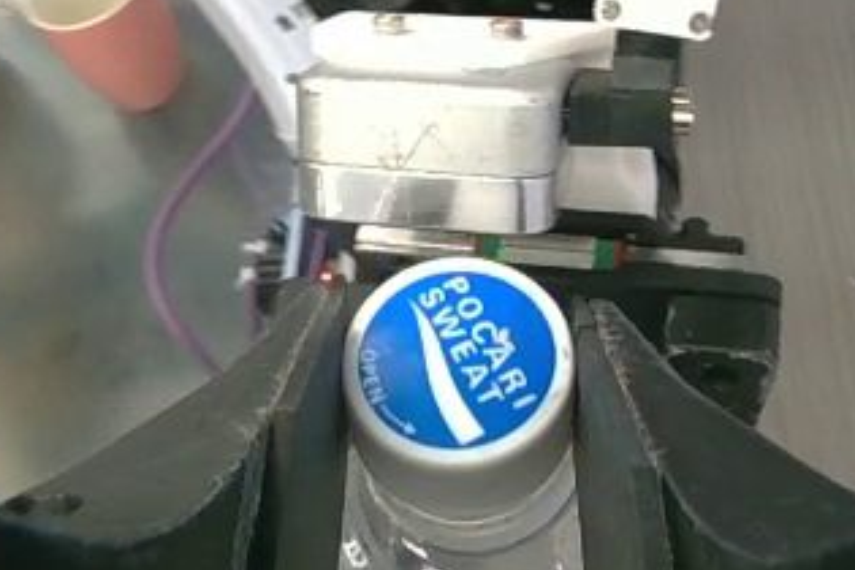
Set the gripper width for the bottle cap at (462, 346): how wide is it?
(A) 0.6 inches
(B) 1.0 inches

B

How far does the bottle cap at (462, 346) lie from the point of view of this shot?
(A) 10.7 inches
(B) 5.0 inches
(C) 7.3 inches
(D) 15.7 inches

B

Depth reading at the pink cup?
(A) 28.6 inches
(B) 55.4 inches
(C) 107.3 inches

A

